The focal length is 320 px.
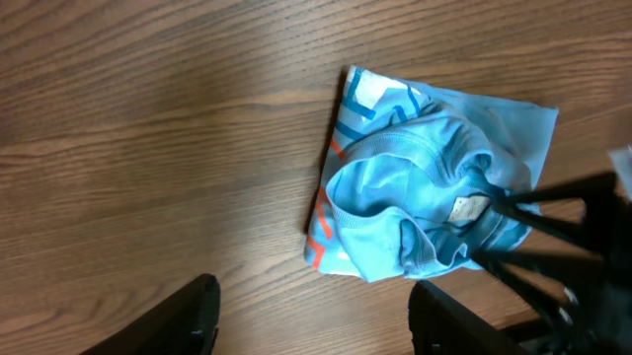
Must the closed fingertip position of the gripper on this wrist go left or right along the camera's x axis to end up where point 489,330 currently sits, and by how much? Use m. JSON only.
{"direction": "right", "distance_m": 0.035}

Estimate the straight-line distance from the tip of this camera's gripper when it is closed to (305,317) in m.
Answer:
0.31

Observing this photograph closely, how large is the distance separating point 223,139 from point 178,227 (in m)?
0.10

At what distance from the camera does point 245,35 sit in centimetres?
26.1

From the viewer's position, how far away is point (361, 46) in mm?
279

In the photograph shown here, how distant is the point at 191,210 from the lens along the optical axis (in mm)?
304

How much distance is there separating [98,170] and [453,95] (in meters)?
0.33

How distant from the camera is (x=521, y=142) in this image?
30.9cm

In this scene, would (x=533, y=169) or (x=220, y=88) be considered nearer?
(x=220, y=88)

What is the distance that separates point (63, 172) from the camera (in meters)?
0.27

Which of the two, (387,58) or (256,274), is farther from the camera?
(256,274)

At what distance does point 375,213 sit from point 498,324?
12.21 inches

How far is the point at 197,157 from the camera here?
0.944 ft

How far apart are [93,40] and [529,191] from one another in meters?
0.35

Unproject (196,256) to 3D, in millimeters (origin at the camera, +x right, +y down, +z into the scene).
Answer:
(-122, 79, 322)

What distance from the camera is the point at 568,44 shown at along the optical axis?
0.31 m

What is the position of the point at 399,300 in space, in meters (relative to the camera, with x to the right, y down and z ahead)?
(0.101, 0.149, 0.391)

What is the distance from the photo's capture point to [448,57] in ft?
0.97

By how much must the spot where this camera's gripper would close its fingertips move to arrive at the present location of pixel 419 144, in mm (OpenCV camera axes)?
(83, -61, 162)

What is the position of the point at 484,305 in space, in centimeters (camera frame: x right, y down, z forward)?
(22.1, 16.8, 42.1)

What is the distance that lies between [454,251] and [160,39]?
29.6cm

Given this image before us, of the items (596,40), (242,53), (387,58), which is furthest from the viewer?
(596,40)

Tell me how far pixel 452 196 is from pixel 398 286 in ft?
0.49

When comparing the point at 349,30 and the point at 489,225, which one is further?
the point at 489,225

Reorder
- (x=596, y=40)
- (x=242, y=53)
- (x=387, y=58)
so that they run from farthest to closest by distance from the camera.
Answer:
(x=596, y=40) > (x=387, y=58) > (x=242, y=53)

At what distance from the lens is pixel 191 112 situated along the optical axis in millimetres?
274

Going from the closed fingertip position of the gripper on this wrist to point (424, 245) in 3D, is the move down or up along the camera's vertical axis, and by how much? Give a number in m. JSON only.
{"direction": "down", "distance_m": 0.022}
